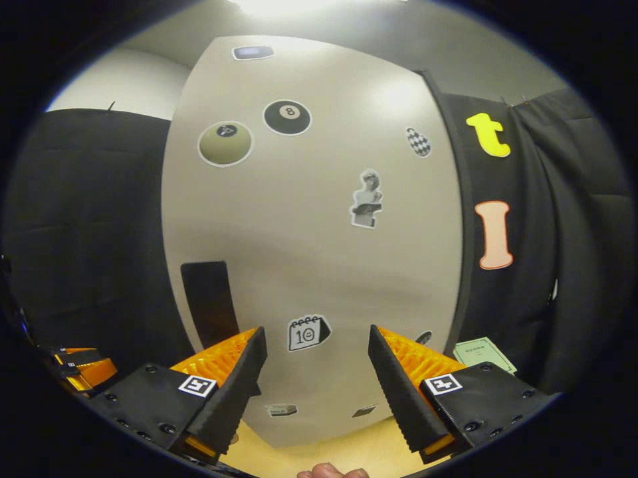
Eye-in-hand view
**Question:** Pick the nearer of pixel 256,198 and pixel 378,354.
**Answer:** Pixel 378,354

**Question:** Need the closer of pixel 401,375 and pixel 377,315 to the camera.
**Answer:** Pixel 401,375

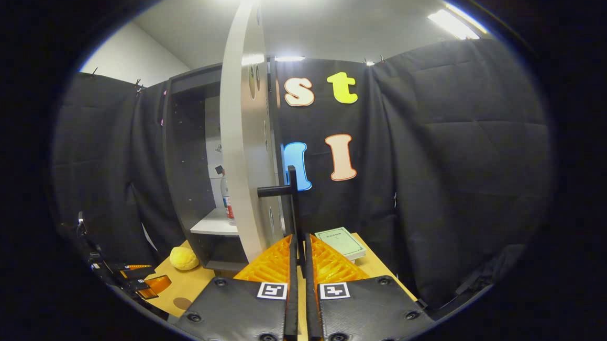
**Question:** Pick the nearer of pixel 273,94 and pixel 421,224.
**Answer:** Pixel 273,94

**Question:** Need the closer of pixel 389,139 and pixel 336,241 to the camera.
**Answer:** Pixel 336,241

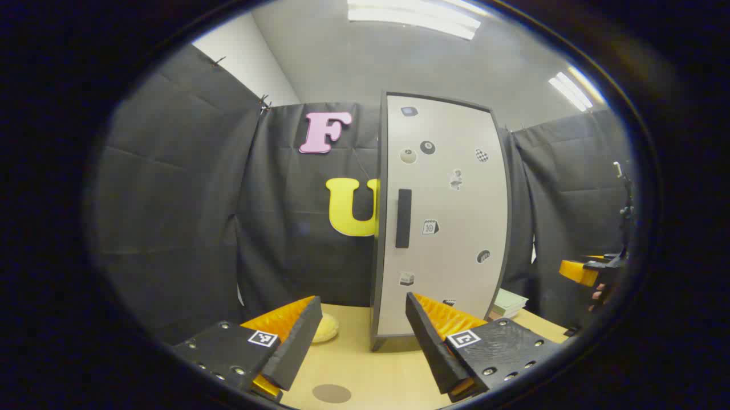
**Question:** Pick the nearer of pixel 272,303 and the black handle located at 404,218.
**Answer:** The black handle located at 404,218

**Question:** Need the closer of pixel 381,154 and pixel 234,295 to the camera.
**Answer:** Pixel 381,154

